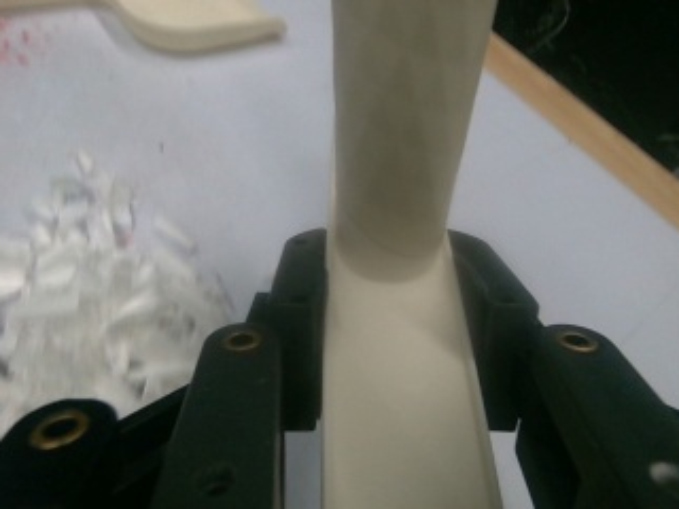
How far into the scene is point 240,314, counting from the camera?
=> Roughly 205 millimetres from the viewpoint.
Which one is closer up, point 677,41 or point 537,488?
=> Point 537,488, it seems.
Can you tell how far the brush seen at 404,213 is from the camera?
=> 86 millimetres or so.
camera to point 453,242 distance pls
=> 104 millimetres, roughly.
Estimate the camera's range to point 213,281.
=> 212 millimetres or so.
Find the real distance, not the image one, between point 321,285 and the brush seen at 404,213.
=> Approximately 21 millimetres.
